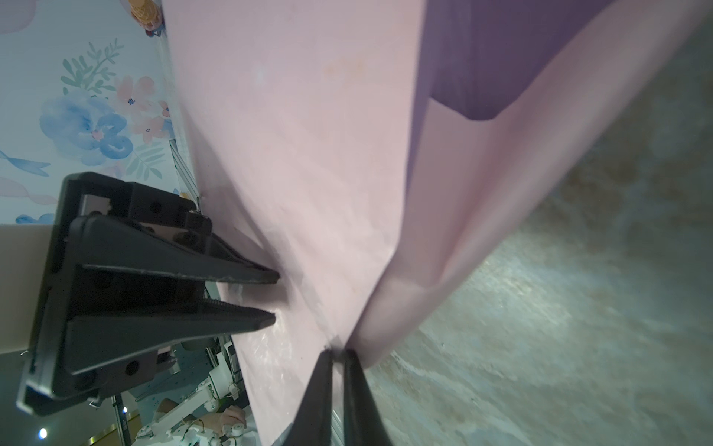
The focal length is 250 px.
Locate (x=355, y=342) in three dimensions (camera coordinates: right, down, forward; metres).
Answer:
(0.005, 0.041, 0.092)

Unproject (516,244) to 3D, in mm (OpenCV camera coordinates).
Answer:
(73, 8, 103)

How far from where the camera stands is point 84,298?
0.351 ft

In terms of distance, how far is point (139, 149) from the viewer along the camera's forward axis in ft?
2.024

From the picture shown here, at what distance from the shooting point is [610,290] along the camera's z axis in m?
0.086

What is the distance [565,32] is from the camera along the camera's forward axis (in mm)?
76

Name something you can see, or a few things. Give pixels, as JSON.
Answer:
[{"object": "wrapping paper", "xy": [309, 134]}]

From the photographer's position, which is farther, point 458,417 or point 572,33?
point 458,417

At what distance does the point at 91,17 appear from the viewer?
45.0 cm

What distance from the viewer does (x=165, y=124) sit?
0.619 meters

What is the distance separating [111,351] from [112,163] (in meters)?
0.696

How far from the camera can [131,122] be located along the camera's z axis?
574mm

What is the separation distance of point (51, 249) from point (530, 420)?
0.781 ft

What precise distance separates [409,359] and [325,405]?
129mm

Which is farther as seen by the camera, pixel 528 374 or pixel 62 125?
pixel 62 125

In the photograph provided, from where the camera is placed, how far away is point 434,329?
6.01 inches

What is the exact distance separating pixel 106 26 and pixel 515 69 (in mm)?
694

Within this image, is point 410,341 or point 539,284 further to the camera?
point 410,341
